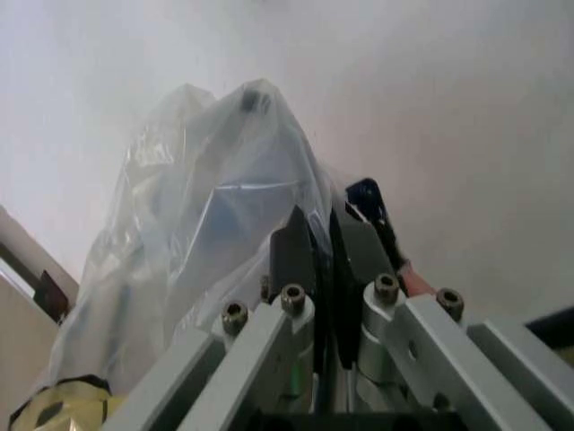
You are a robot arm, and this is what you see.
The distance between the lens and pixel x=437, y=73 is 33.9 centimeters.
The distance between the lens and pixel x=18, y=316 is 158.1 centimeters.
The distance between the lens and pixel x=512, y=148 is 34.7 centimeters.
The distance between the lens and pixel x=454, y=120 is 35.4 centimeters.
